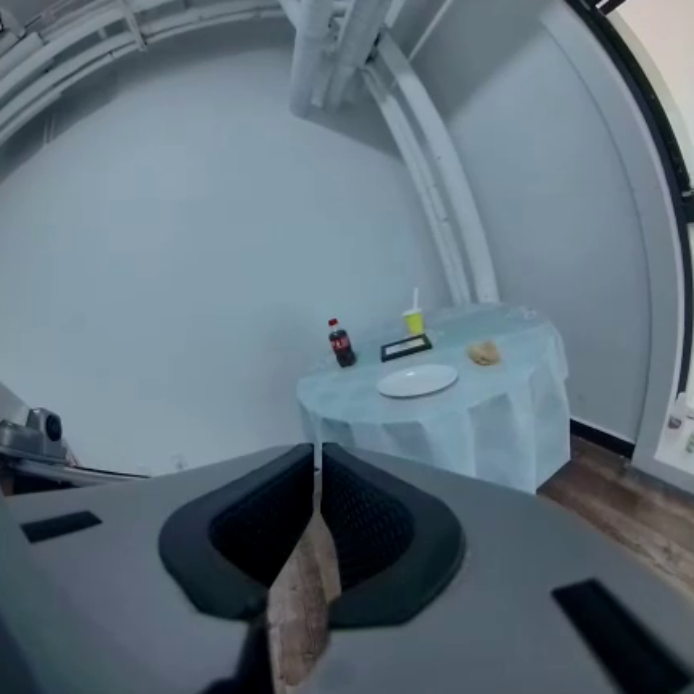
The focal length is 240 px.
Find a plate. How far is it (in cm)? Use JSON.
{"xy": [419, 382], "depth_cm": 50.7}
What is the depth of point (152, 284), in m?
1.085
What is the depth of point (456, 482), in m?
0.062
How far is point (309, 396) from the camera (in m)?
0.663
